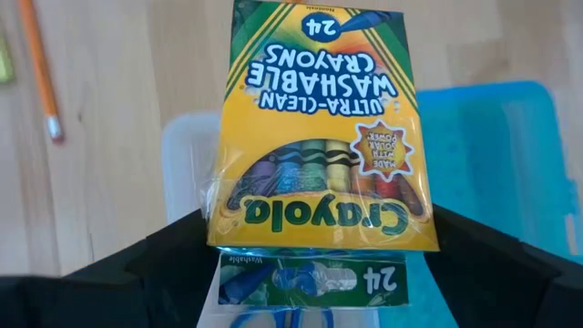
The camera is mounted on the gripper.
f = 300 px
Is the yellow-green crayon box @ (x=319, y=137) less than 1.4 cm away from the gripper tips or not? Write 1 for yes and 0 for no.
0

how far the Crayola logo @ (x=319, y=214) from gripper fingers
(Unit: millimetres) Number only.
19

